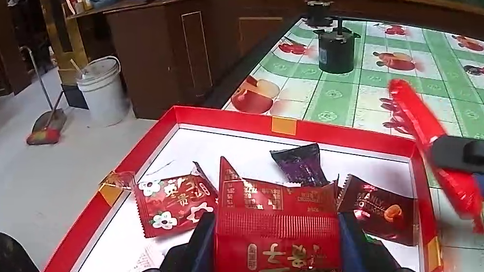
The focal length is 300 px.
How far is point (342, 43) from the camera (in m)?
0.43
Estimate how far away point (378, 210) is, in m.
0.22
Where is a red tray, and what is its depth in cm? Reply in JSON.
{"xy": [425, 212], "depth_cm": 21.2}
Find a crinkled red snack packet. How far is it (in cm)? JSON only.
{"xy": [275, 236], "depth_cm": 9.8}
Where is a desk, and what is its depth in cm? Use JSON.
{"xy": [447, 76], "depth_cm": 45.1}
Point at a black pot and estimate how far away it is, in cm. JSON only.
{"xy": [337, 54], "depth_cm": 43.7}
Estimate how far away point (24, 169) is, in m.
1.40
